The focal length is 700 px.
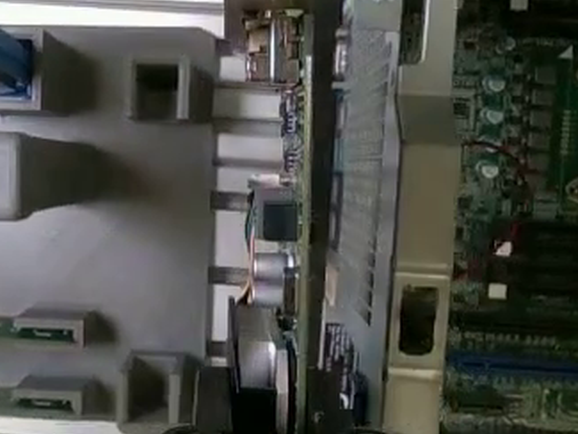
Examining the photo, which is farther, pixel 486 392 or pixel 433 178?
pixel 486 392

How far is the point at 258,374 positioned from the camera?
143 mm

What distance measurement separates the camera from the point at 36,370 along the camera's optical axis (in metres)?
0.36

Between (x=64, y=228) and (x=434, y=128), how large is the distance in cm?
22.6

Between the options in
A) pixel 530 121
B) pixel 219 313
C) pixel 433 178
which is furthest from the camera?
pixel 219 313

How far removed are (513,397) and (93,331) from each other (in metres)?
0.22

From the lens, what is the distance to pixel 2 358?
0.36 m

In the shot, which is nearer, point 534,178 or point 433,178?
point 433,178

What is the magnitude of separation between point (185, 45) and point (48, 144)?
0.357ft

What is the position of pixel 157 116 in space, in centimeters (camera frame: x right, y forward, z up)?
(-6.6, 34.6, 5.1)

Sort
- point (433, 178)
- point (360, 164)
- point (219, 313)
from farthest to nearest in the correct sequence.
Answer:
point (219, 313)
point (360, 164)
point (433, 178)

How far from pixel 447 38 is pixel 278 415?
131mm

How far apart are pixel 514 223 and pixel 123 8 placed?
227mm

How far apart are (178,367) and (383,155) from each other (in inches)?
6.78

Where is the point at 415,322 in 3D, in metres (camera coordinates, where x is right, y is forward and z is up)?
(0.035, 0.205, -0.030)

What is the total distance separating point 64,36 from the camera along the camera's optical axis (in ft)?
1.16

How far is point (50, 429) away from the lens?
373mm

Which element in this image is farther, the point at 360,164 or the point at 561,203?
the point at 561,203

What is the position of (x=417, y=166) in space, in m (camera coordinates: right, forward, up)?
(0.035, 0.201, 0.014)

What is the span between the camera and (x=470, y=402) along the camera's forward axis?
363mm

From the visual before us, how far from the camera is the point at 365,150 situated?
25.8cm

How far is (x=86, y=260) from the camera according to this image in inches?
14.25

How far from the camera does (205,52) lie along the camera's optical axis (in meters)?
0.36
